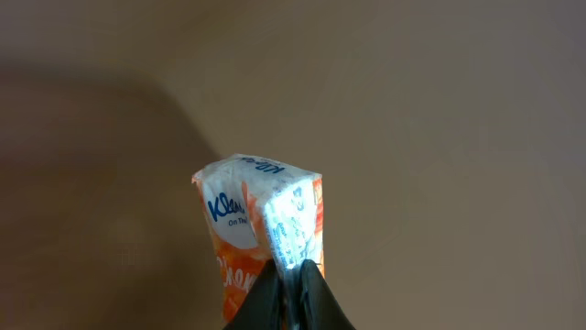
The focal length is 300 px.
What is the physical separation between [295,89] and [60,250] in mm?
300

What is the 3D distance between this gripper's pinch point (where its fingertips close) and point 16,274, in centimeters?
16.8

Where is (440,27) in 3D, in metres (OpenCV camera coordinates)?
(0.189, -0.171, 0.370)

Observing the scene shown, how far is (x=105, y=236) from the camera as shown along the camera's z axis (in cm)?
22.2

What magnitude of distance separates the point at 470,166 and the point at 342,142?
0.172 meters

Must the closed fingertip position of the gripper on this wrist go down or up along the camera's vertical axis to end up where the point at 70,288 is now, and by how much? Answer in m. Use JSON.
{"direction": "down", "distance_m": 0.041}

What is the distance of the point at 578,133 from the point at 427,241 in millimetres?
230

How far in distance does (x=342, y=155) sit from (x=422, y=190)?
120 mm

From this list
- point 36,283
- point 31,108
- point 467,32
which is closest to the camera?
point 36,283

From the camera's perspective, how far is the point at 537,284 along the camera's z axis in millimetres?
403

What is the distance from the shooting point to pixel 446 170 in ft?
1.302

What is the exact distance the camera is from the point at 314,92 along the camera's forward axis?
392mm

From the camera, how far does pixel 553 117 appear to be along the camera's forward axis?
1.218ft

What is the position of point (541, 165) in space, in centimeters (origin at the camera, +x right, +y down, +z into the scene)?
(32.4, 0.1, 37.9)

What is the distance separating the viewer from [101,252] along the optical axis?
211 millimetres

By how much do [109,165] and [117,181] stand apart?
1.7cm

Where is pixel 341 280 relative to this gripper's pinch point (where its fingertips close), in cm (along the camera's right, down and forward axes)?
(7.4, 13.0, 33.0)

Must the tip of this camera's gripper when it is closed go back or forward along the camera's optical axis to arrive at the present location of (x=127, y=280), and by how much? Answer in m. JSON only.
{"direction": "forward", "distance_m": 0.120}

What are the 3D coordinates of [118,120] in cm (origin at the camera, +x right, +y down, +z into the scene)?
(-18.3, -4.7, 31.6)

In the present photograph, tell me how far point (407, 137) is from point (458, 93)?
8.3cm

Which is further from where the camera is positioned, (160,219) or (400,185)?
(400,185)

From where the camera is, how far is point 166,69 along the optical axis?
1.144ft

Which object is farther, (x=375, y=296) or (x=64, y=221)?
(x=375, y=296)

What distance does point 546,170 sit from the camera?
37.9 centimetres

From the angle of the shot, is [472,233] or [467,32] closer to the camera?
[467,32]

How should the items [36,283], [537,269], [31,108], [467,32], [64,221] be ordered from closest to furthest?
1. [36,283]
2. [64,221]
3. [31,108]
4. [467,32]
5. [537,269]

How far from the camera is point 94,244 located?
211mm
